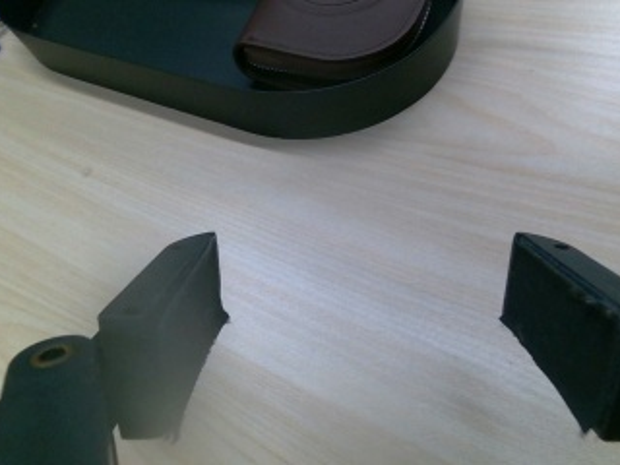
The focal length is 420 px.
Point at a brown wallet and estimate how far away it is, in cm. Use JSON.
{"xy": [312, 43], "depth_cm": 19.3}
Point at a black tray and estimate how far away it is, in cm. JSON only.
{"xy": [146, 47], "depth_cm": 25.7}
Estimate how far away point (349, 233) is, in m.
0.176
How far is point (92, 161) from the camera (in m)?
0.218
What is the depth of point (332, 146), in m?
0.199
